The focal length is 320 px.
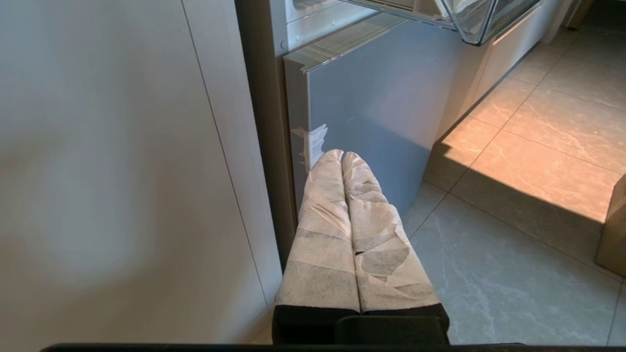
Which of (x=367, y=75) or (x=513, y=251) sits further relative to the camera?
(x=513, y=251)

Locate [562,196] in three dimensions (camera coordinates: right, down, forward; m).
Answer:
(1.013, 0.063, 1.278)

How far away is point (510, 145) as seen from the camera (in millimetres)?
1484

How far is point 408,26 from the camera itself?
0.542m

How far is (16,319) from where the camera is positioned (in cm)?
35.8

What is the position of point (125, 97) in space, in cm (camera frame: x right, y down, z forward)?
(-19.6, -8.7, 33.0)

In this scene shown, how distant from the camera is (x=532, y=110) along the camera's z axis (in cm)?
165.8

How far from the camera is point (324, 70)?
43.4 cm

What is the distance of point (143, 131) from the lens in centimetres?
36.2

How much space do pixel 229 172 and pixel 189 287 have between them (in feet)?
0.761

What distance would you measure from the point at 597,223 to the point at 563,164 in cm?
32.1

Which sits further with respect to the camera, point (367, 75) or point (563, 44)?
point (563, 44)

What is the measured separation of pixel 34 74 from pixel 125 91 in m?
0.074

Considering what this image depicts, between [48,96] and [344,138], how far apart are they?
412 millimetres

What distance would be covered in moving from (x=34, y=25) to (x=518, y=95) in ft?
6.758

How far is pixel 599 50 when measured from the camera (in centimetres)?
207.6

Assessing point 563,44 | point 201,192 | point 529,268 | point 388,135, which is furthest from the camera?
point 563,44

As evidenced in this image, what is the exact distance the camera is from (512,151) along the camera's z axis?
1.454 meters

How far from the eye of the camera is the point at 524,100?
171.9cm

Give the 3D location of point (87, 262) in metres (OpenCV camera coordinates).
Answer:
(-0.279, 0.101, 0.389)

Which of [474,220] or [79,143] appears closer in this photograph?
[79,143]

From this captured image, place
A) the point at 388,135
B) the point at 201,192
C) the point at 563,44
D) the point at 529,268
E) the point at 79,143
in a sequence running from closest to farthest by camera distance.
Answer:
the point at 79,143 → the point at 201,192 → the point at 388,135 → the point at 529,268 → the point at 563,44

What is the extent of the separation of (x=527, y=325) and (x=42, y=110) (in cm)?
121.4
